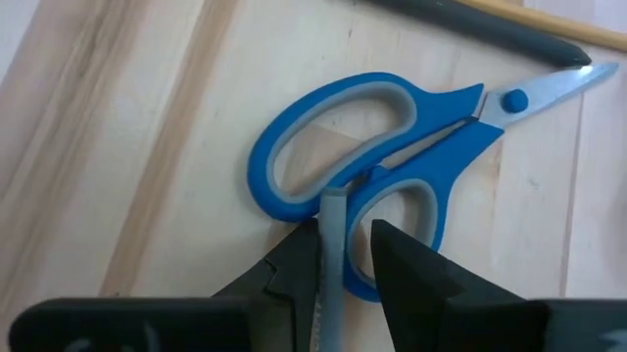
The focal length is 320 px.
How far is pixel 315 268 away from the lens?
9.0cm

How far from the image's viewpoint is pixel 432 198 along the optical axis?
0.370ft

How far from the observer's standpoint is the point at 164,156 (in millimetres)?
98

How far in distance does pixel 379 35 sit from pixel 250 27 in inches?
1.98

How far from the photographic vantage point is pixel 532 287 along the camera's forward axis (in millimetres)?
132

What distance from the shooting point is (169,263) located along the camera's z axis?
0.313ft

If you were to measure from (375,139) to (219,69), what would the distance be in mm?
58

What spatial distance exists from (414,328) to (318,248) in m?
0.032

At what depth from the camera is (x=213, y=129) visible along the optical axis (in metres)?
0.103

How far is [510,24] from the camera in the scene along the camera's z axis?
140 mm

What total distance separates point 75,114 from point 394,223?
0.108 m

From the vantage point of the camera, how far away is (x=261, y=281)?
64 mm

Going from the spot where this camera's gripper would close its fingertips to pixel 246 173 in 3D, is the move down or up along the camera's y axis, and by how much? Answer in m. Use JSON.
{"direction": "up", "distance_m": 0.020}

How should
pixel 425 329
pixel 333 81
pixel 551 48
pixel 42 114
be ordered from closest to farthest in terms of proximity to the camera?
1. pixel 425 329
2. pixel 42 114
3. pixel 333 81
4. pixel 551 48

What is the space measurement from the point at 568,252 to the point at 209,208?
0.505ft

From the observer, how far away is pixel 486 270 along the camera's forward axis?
0.127m

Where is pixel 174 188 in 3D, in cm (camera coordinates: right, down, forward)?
(-4.3, 0.3, 9.8)

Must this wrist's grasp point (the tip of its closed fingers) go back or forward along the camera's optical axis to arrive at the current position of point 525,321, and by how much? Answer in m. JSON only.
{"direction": "back", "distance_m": 0.070}

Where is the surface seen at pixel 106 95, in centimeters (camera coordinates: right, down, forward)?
(-6.3, -2.5, 9.5)

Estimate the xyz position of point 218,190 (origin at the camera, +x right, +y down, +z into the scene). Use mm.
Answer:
(-31, 4, 102)

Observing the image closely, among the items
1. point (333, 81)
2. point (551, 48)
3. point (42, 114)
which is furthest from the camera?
point (551, 48)

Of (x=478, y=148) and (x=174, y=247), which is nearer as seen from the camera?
(x=174, y=247)

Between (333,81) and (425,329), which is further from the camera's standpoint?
(333,81)

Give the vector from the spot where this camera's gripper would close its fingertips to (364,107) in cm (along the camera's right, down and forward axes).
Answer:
(0.8, -4.5, 1.0)

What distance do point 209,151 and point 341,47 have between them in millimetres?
62

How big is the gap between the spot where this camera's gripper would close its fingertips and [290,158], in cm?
3.1

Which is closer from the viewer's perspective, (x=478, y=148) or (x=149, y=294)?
(x=149, y=294)
